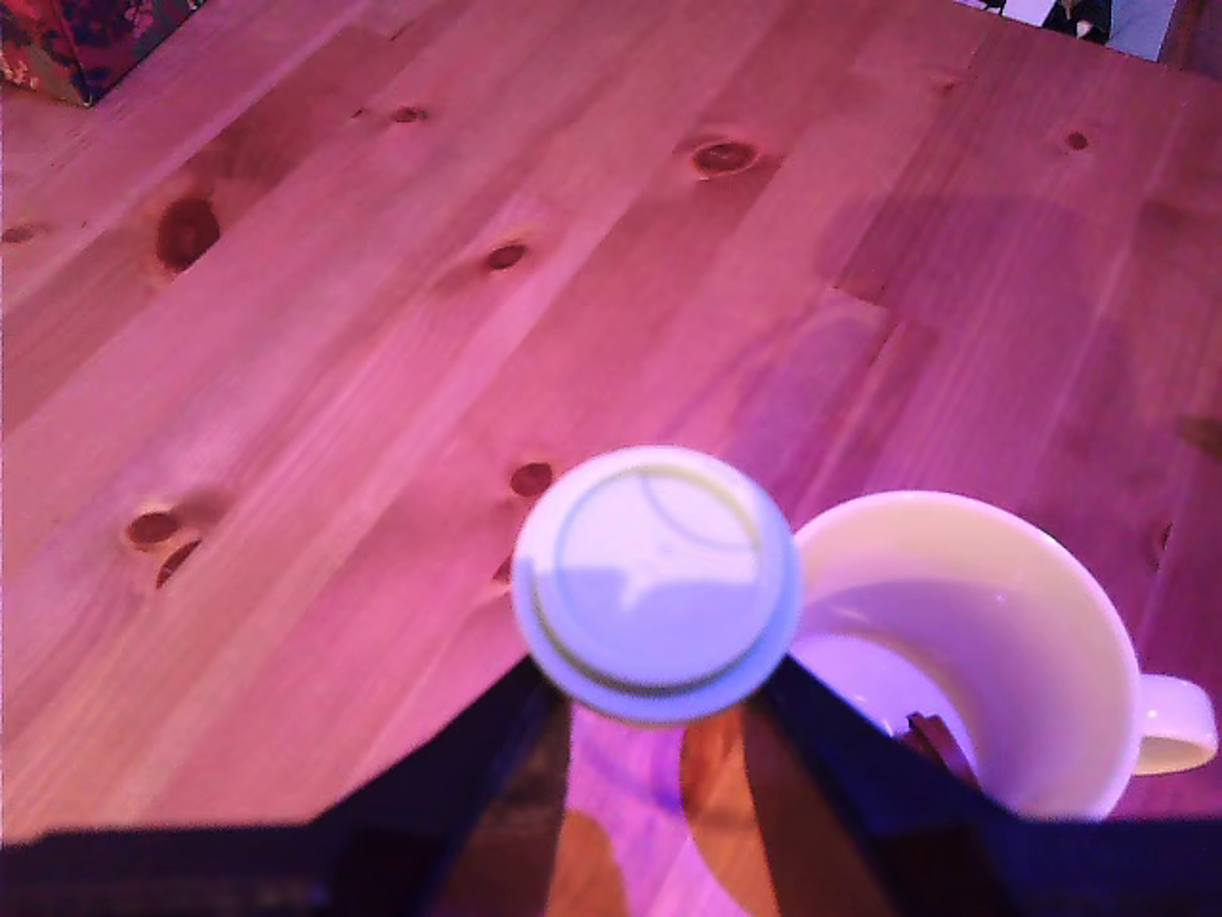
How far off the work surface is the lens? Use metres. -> 0.263
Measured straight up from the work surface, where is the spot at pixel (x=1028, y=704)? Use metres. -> 0.043
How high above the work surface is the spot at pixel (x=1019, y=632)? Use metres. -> 0.054
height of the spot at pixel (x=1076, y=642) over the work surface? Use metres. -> 0.070
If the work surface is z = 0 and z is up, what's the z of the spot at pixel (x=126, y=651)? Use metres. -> 0.000
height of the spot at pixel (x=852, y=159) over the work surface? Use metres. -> 0.000
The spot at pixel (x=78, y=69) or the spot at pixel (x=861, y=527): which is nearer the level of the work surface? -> spot at pixel (x=78, y=69)
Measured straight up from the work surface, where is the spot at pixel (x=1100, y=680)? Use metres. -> 0.072
